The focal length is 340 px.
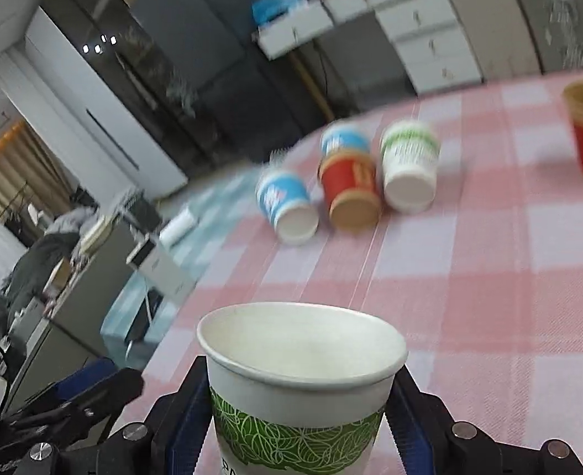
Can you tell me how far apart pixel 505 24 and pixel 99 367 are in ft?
5.738

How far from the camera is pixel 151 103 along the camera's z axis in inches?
95.21

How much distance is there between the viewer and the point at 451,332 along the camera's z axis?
8.94 inches

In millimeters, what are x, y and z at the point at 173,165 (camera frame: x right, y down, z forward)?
(-1058, -670, 2894)

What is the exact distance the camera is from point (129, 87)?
2356mm

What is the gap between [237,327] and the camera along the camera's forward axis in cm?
11.7

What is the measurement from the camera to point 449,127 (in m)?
0.443

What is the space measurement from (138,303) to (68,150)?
109.55 inches

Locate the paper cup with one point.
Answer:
(302, 414)

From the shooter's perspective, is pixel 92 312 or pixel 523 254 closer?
pixel 523 254

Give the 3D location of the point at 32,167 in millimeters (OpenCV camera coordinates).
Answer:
(-3624, -1127, 3703)

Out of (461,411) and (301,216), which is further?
(301,216)

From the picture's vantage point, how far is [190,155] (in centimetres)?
274.8

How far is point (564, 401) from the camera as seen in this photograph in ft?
0.455

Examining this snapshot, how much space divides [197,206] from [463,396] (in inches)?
42.33

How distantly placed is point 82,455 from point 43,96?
375.0cm

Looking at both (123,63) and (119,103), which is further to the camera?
(119,103)

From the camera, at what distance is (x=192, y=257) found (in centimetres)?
85.2
